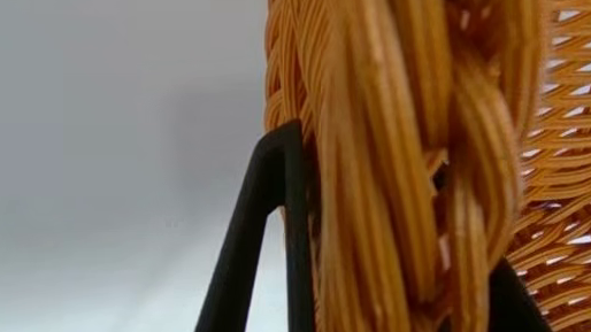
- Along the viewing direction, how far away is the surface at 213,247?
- 29 centimetres
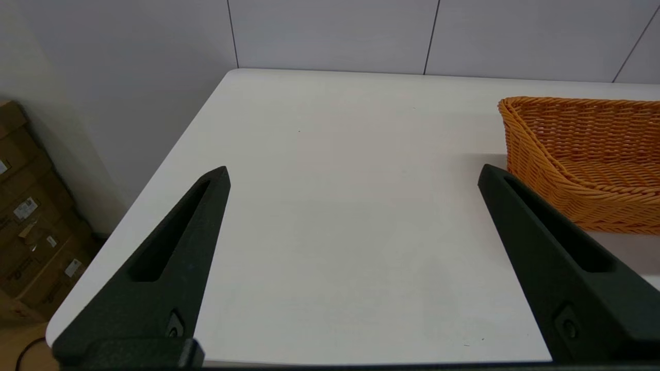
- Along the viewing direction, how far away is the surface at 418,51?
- 68 centimetres
